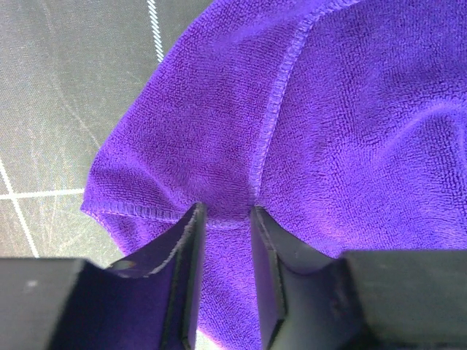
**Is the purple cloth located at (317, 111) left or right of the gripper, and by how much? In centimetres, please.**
Right: 4.2 cm.

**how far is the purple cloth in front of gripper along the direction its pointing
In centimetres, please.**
About 2.7 cm.

